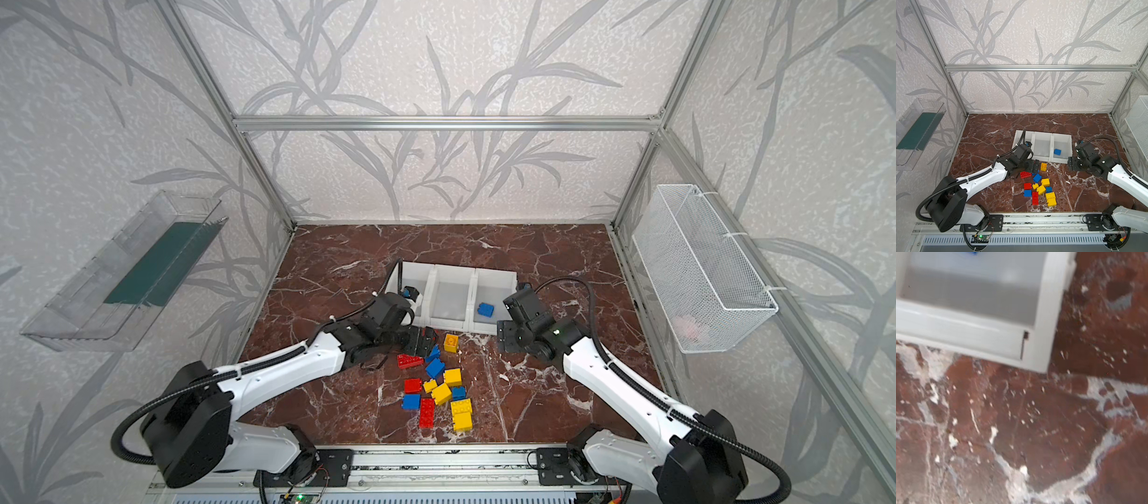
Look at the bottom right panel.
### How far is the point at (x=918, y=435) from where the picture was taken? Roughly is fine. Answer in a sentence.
It's 23 centimeters away.

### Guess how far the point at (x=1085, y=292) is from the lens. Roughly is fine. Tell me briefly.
21 centimeters or so.

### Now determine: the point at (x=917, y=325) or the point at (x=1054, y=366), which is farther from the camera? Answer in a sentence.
The point at (x=1054, y=366), it's more distant.

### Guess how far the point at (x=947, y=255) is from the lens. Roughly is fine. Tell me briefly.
22 centimeters from the camera.

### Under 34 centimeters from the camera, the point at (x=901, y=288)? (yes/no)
yes

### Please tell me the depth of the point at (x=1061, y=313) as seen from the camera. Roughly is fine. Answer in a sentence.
It's roughly 22 centimeters from the lens.

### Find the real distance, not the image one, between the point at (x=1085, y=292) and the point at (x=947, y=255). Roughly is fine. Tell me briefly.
Somewhere around 10 centimeters.

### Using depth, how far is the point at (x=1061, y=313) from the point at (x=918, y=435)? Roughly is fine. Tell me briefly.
Close to 13 centimeters.

